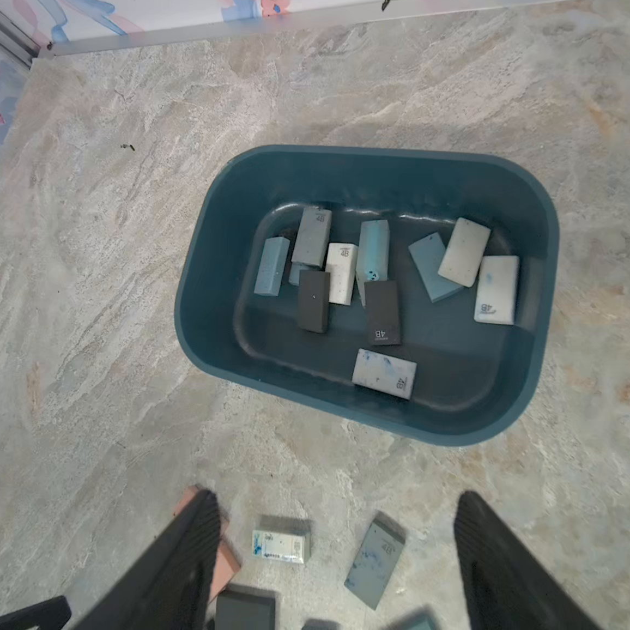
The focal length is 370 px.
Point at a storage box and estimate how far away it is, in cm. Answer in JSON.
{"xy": [208, 292], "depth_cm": 29.4}
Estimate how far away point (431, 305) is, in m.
0.28
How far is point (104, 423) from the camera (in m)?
0.35
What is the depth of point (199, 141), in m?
0.39
